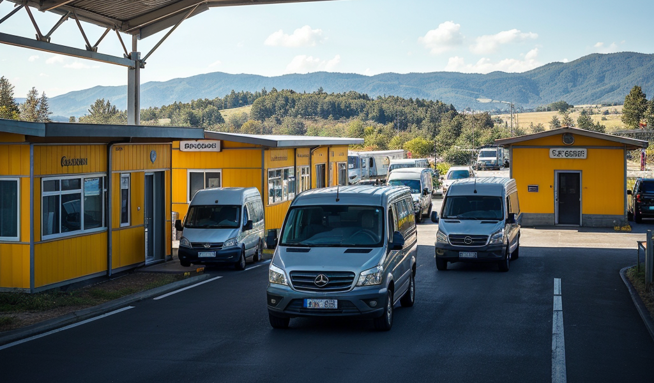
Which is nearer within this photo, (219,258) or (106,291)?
(106,291)

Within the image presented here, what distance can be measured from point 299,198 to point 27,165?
604 cm

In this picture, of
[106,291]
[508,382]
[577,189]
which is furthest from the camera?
[577,189]

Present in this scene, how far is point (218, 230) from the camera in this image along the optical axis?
17.9 m

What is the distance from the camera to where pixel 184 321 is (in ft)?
37.1

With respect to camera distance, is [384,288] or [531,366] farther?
[384,288]

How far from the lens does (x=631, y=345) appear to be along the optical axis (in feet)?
31.3

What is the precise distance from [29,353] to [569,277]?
1240 centimetres

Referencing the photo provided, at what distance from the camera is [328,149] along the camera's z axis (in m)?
33.7

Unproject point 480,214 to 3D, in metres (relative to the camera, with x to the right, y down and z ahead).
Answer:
(4.10, 0.62, 17.67)

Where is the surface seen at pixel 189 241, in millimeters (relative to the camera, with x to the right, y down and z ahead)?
(-3650, 1330, 17547)

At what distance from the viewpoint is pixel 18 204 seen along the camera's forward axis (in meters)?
13.5

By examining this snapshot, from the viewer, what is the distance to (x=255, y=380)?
766 cm

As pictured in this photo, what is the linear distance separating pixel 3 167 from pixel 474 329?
9.83 m

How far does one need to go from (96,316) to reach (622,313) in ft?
31.2

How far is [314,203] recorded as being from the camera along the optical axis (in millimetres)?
11062

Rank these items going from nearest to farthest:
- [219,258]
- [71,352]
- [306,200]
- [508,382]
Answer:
[508,382]
[71,352]
[306,200]
[219,258]

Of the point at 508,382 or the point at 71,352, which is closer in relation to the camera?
the point at 508,382

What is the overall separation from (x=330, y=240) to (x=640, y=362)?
472 cm

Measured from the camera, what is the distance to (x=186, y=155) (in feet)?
79.9

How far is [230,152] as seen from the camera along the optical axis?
24.0m

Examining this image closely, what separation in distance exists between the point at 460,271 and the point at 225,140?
33.8 feet

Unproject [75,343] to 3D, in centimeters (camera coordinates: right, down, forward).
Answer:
(-371, 224, 973)
